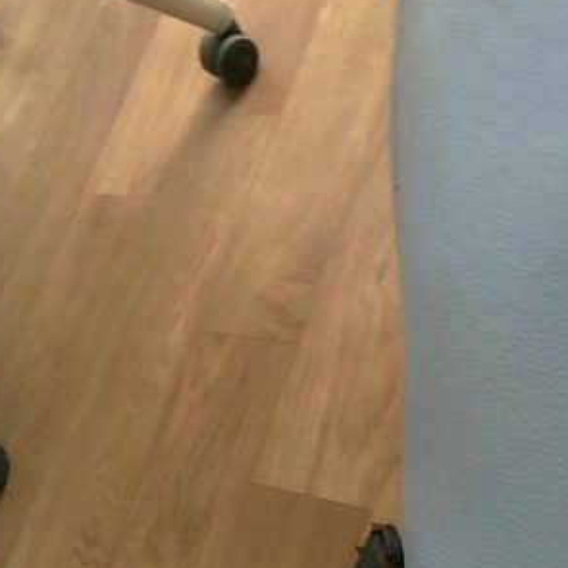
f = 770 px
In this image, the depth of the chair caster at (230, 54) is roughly 72.5 cm.
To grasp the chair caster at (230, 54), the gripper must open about 5.8 cm.
